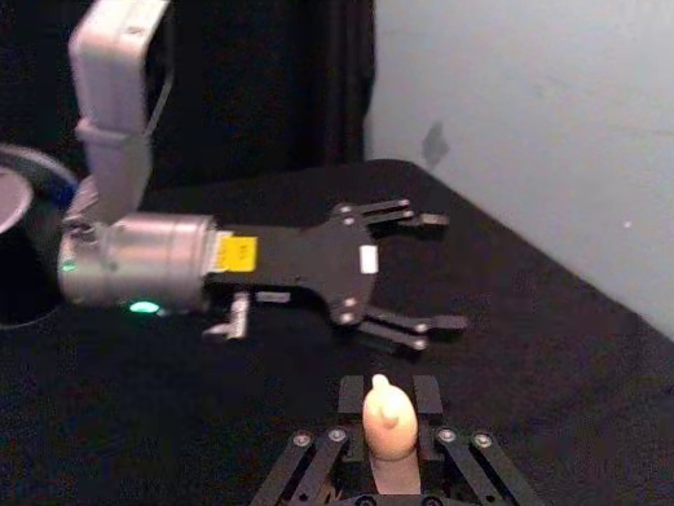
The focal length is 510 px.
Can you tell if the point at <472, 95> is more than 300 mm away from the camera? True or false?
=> True.
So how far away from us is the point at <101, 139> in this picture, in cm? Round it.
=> 21 cm.
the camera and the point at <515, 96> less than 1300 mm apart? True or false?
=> True.
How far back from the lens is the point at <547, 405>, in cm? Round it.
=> 37 cm.
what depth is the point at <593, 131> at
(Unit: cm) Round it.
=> 47 cm.
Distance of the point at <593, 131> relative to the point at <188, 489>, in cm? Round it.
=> 45 cm.
